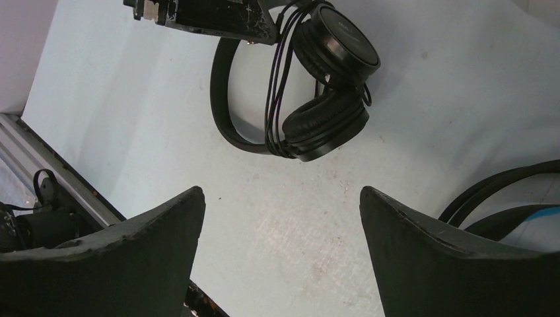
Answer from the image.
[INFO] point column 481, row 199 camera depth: 20.4 centimeters
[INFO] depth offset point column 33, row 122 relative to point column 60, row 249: 40.3 centimeters
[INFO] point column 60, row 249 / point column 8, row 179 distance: 60.0 centimeters
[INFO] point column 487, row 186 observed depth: 20.3 centimeters
